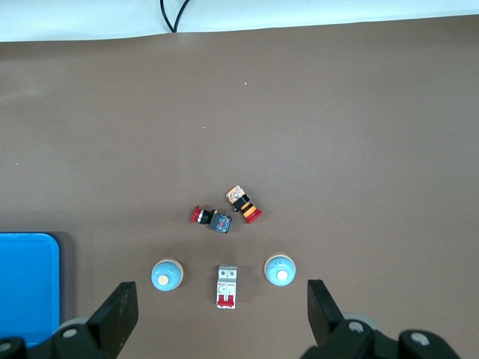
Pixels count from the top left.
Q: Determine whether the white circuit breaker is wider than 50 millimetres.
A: No.
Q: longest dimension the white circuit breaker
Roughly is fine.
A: Roughly 81 millimetres.
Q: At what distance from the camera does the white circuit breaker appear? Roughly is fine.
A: Roughly 568 millimetres.
